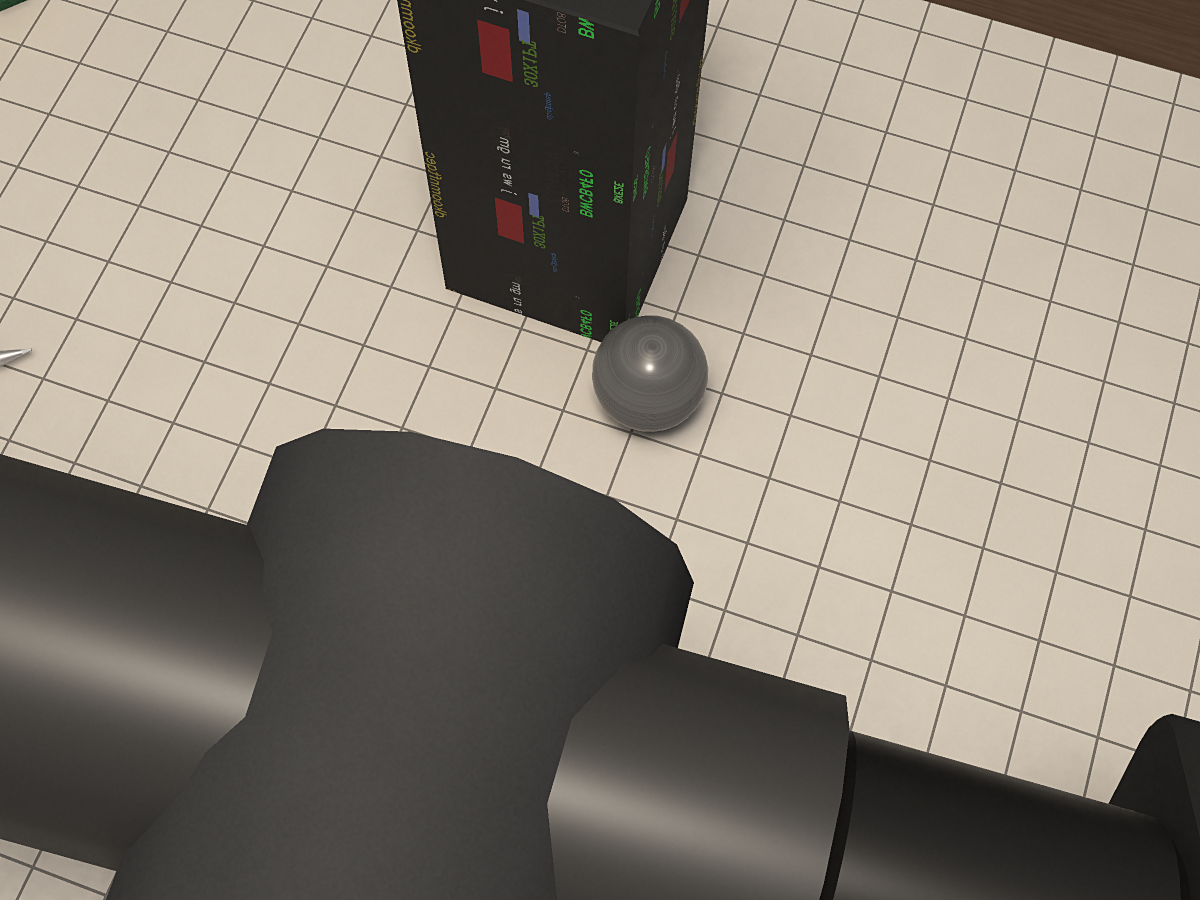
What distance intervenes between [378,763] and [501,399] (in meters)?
0.323

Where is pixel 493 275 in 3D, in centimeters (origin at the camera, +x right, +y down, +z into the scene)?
(-3.7, -6.1, 54.0)

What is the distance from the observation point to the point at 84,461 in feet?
1.760

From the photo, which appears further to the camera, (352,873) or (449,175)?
(449,175)

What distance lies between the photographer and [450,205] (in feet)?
1.665

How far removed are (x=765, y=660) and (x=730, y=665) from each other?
9.76 inches

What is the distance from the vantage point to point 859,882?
243 mm

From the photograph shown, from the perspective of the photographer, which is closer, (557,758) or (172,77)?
(557,758)

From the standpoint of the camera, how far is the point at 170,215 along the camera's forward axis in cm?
57.6

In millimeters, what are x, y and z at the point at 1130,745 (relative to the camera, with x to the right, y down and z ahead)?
(172, 96, 500)

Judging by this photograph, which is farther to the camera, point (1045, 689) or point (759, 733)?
point (1045, 689)

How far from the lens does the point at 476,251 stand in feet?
1.736

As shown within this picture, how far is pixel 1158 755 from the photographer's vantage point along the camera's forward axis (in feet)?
0.924

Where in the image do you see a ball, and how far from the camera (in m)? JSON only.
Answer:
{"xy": [650, 373], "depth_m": 0.510}

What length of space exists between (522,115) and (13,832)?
260 millimetres

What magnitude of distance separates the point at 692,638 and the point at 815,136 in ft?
0.675

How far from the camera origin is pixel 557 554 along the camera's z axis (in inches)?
9.82

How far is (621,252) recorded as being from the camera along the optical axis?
49.3 centimetres
